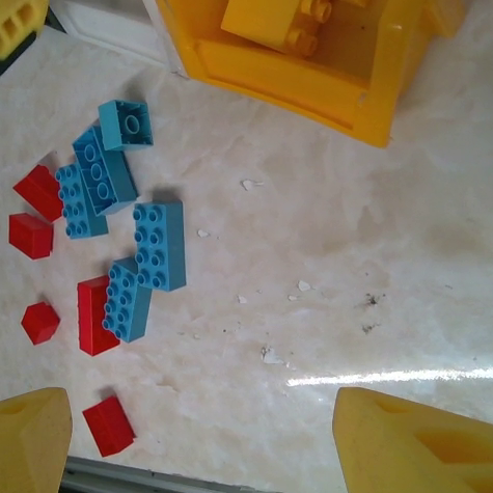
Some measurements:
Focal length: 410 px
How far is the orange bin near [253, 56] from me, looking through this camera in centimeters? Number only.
19.7
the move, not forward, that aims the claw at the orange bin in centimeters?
right: 2.6, then up: 7.3
